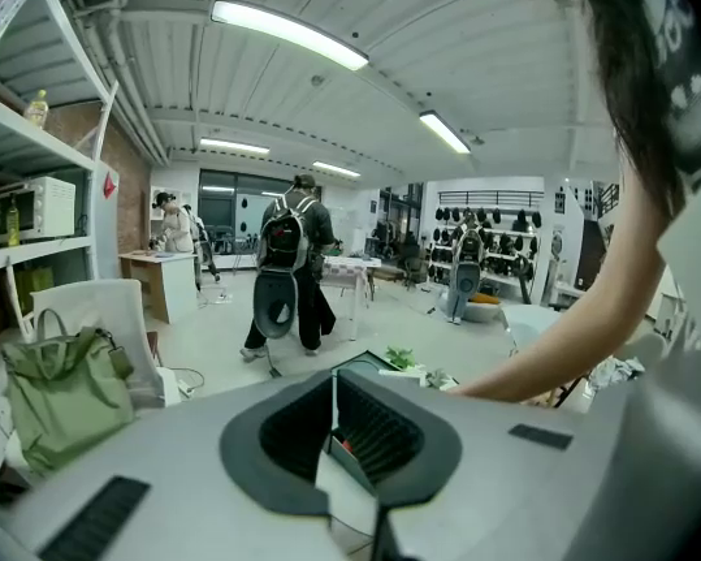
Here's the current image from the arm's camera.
Taking the spot at <195, 310> as the closer one, how much farther is the spot at <373, 292>?
A. 1.40 m
B. 2.98 m
=> A
Which is further off, the spot at <366, 367> or the spot at <503, 271>?
A. the spot at <503, 271>
B. the spot at <366, 367>
=> A
Depth-wise, which is further back, the spot at <185, 182> or the spot at <349, 266>?
A. the spot at <349, 266>
B. the spot at <185, 182>
=> B
Please compute the straight-line distance between the spot at <349, 266> and the spot at <373, 292>.
A. 0.82 m
B. 0.39 m
C. 1.71 m
D. 0.19 m
=> C
Distance between the spot at <503, 271> and the spot at <185, 182> please
A. 14.08 m
B. 6.48 m
=> B
Quick one: depth of the spot at <178, 332>?
A. 0.74 m
B. 1.51 m
=> B
